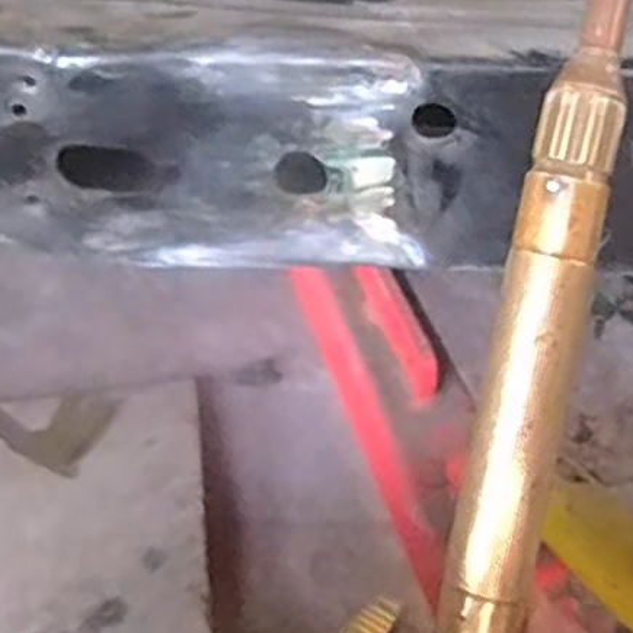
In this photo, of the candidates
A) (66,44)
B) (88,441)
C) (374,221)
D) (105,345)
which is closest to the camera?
(66,44)

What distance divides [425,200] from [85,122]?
0.146 metres

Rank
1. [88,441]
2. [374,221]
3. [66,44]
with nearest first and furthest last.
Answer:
[66,44] → [374,221] → [88,441]

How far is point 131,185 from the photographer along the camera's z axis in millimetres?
426

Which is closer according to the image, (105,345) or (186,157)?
(186,157)

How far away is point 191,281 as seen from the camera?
4.140ft

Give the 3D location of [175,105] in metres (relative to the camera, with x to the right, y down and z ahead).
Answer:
(-0.058, -0.087, 0.399)

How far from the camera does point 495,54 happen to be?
0.376 m

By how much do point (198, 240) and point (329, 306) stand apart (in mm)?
598

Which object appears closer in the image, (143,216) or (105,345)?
(143,216)

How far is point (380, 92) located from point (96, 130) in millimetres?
119

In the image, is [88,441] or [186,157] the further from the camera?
[88,441]

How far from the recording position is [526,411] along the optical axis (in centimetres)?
29.0

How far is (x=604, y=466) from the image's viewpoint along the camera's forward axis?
1.052m

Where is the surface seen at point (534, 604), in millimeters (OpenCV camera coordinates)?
(69, 89, 310)

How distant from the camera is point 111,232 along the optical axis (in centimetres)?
44.5

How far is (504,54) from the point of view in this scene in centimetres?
37.6

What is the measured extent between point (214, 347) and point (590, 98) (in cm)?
98.3

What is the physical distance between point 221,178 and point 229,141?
0.018 metres

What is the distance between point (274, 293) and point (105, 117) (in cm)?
86.6

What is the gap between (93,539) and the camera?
997 mm

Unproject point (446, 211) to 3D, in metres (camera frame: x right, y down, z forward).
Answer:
(0.057, -0.046, 0.423)

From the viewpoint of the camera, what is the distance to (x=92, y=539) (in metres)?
0.996
